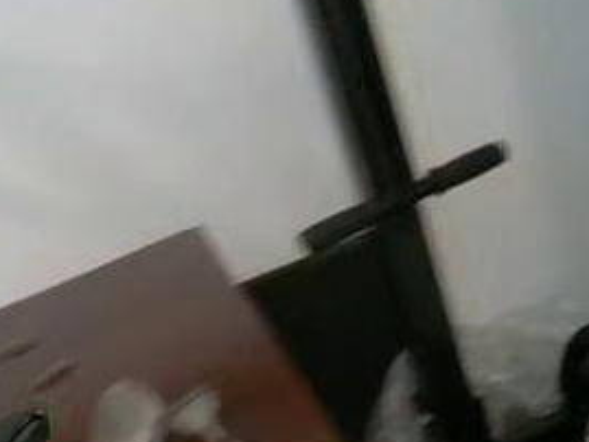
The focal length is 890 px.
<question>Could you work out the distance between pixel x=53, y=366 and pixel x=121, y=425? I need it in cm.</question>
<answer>16.2 cm</answer>
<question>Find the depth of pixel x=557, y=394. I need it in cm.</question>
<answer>116.2 cm</answer>
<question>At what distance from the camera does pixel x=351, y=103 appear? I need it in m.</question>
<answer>0.919 m</answer>
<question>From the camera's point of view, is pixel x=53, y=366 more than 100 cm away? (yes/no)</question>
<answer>no</answer>
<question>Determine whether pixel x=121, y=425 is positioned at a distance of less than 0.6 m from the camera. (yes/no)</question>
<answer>yes</answer>
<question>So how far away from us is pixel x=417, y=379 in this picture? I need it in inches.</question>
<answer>41.4 in</answer>
